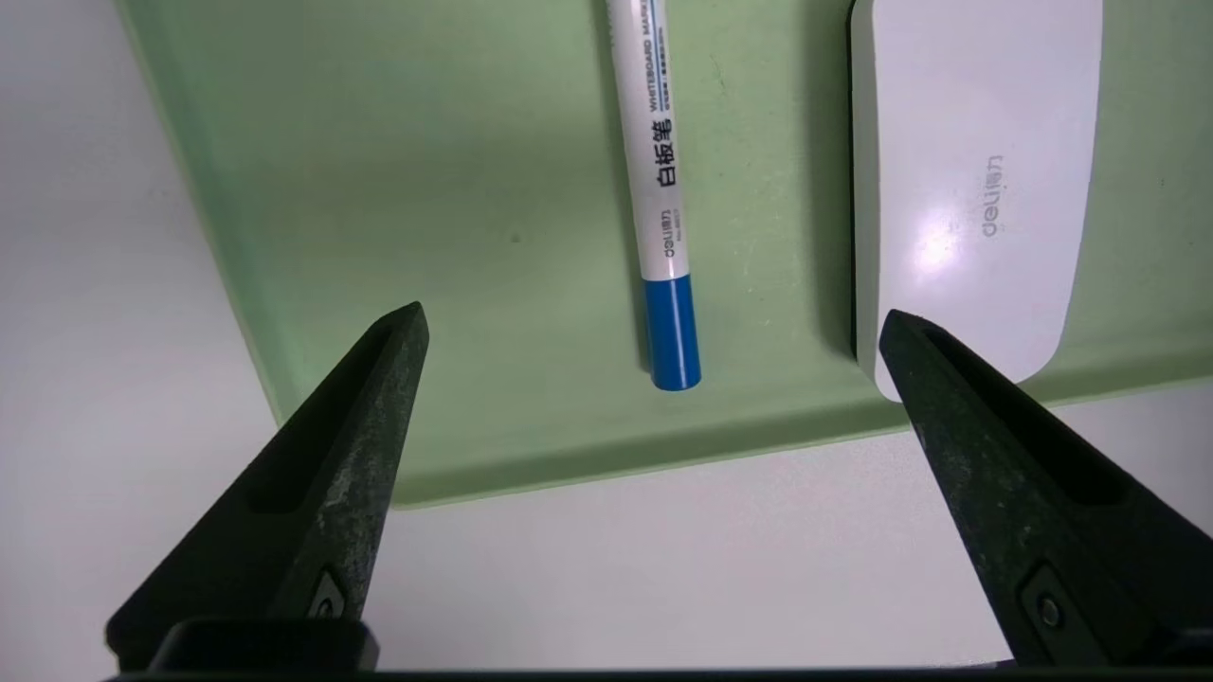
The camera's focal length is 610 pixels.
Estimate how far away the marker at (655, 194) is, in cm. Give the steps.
Real size ≈ 1.4 cm
Opposite edges: (632, 197), (680, 191)
Size in pixels = √((680 - 632)² + (197 - 191)²) = 48 px
Depth = focal length × real size / size in pixels = 610 × 1.4 / 48 = 17.8 cm
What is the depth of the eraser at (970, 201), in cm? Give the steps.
Real size ≈ 6.4 cm
Opposite edges: (853, 201), (1087, 201)
Size in pixels = 1087 - 853 = 234 px
Depth = focal length × real size / size in pixels = 610 × 6.4 / 234 = 16.7 cm
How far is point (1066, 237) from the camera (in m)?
0.175
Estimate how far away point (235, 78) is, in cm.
17.5
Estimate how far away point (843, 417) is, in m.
0.225
